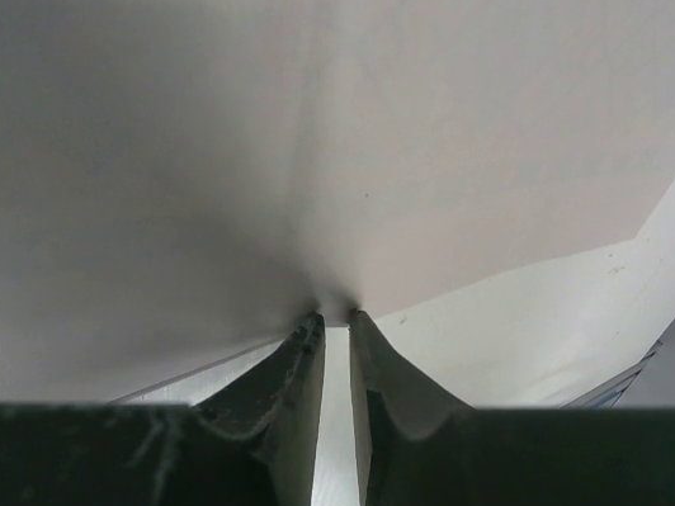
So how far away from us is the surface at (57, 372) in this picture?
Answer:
Approx. 4.3 in.
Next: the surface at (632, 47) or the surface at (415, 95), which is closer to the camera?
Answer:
The surface at (415, 95).
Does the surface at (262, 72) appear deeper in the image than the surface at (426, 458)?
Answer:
Yes.
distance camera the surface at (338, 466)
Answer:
Approx. 8.9 in.
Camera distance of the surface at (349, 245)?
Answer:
Approx. 5.3 in.
